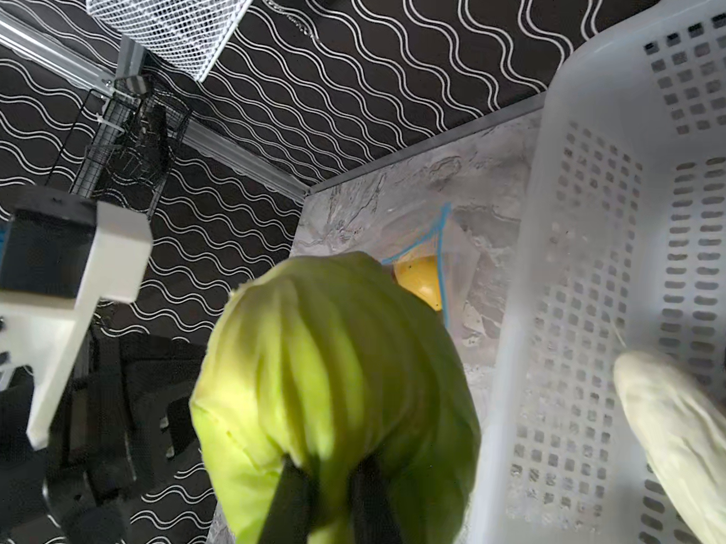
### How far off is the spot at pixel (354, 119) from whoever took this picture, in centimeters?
58.9 cm

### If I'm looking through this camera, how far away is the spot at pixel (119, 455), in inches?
5.6 in

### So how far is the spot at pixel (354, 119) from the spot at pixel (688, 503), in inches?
21.2 in

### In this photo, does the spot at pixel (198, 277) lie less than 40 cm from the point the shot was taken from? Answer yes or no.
no

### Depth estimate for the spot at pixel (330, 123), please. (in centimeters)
61.3 cm

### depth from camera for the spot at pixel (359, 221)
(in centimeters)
61.4 cm

